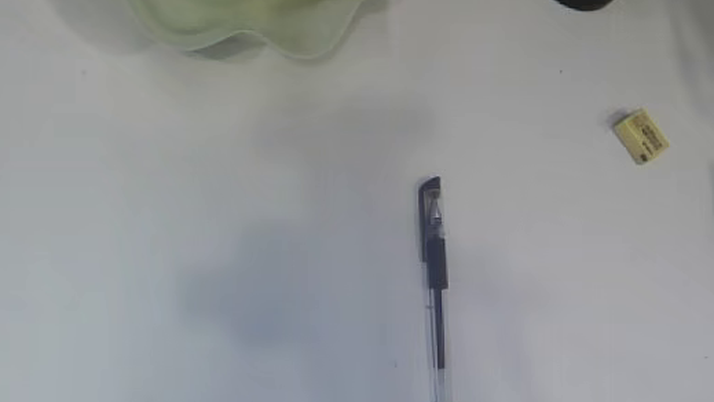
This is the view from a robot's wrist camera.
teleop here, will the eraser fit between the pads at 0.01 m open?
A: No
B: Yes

A

